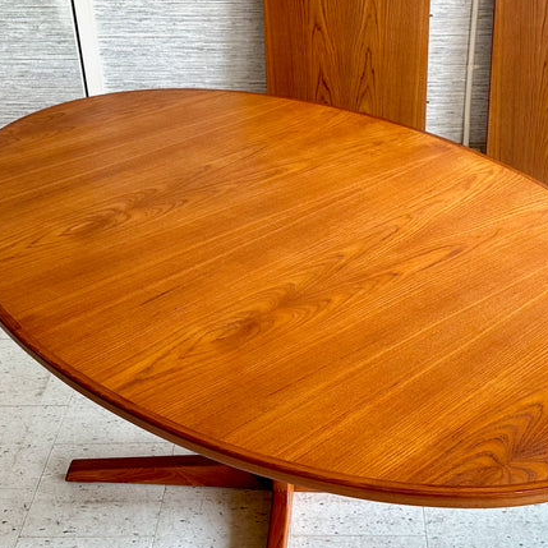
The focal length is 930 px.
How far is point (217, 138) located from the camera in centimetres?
201

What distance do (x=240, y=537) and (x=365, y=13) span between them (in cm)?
148

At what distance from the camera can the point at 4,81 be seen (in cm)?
281

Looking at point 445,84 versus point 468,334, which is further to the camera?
point 445,84

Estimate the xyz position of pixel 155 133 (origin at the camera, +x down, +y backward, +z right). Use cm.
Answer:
(-31, -205, -26)

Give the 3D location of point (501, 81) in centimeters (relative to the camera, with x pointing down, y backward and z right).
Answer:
(-57, -268, 67)

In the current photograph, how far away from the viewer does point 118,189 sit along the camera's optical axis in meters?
1.80

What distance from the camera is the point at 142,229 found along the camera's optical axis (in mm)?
1659

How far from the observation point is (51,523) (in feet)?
6.79

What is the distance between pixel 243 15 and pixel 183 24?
0.18 meters

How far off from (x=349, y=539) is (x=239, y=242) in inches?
30.0

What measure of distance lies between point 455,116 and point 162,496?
1444 millimetres

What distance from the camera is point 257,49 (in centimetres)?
275

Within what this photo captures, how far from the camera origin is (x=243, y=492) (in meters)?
2.11

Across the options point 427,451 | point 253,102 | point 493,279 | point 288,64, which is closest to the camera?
point 427,451

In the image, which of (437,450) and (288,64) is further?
(288,64)

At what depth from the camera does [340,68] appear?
2.70 meters

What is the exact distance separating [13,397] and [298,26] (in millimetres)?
1285

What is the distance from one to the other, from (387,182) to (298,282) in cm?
41

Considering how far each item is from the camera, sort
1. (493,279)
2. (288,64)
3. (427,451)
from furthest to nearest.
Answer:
(288,64) → (493,279) → (427,451)

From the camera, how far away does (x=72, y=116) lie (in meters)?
2.16

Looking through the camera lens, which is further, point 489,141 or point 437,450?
point 489,141

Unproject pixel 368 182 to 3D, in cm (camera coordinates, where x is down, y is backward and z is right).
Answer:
(-18, -181, 19)
